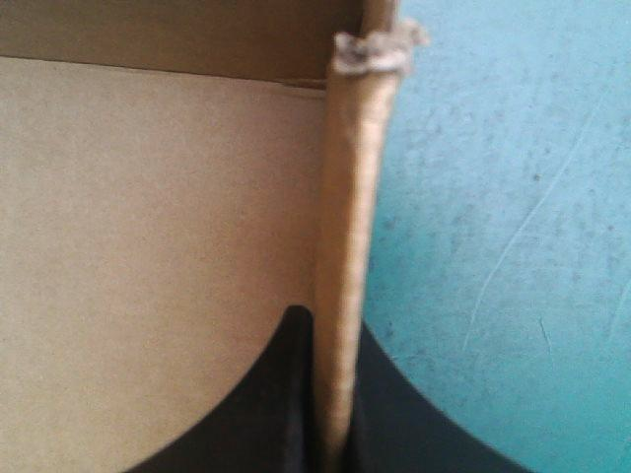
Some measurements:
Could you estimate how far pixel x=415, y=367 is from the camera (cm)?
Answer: Roughly 17.5 cm.
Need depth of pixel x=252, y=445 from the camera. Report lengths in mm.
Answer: Its depth is about 65 mm.
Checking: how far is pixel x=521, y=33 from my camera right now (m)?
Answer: It's roughly 0.157 m from the lens.
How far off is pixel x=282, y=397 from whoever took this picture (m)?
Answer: It's 0.079 m away.
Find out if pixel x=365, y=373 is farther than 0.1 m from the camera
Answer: no
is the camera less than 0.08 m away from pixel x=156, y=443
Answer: no
